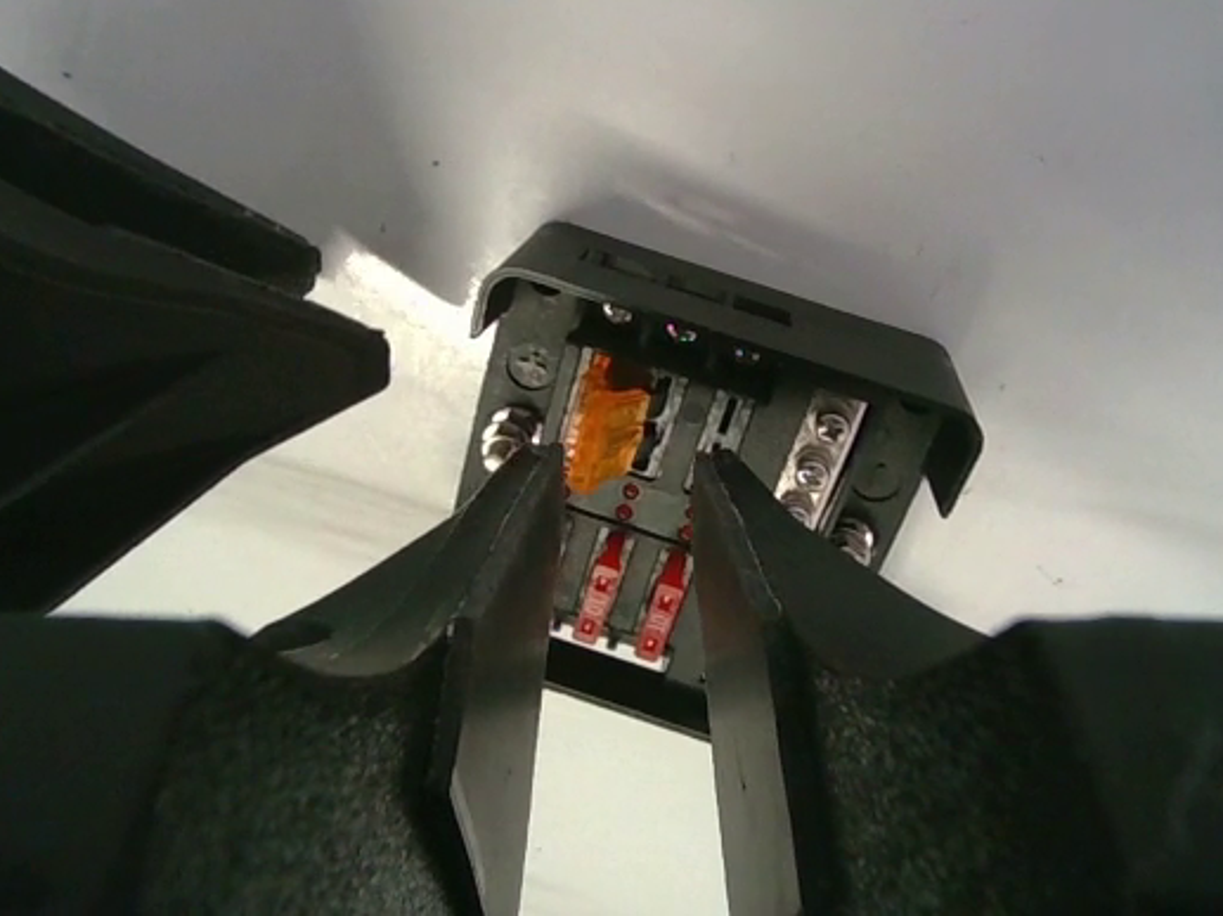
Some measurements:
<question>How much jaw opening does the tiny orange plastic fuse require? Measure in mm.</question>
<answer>Approx. 12 millimetres</answer>
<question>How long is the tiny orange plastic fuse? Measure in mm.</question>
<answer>Approx. 23 millimetres</answer>
